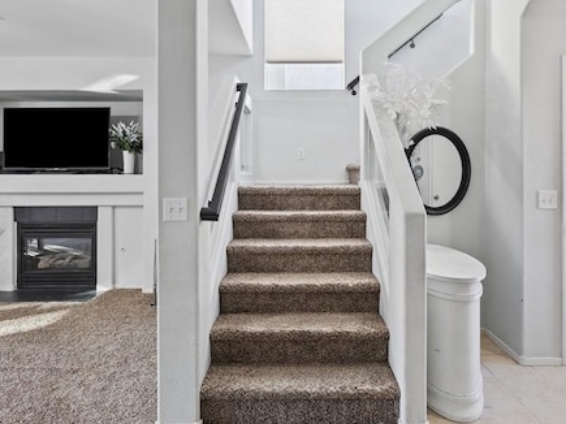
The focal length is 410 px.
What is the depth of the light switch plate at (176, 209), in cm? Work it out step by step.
Endpoints: (162, 210), (187, 210)
Physical span: about 12.8 cm
Span in the image = 187 - 162 = 25 px
Depth = focal length * physical span / span in the image = 410 * 12.8 / 25 = 209.9 cm
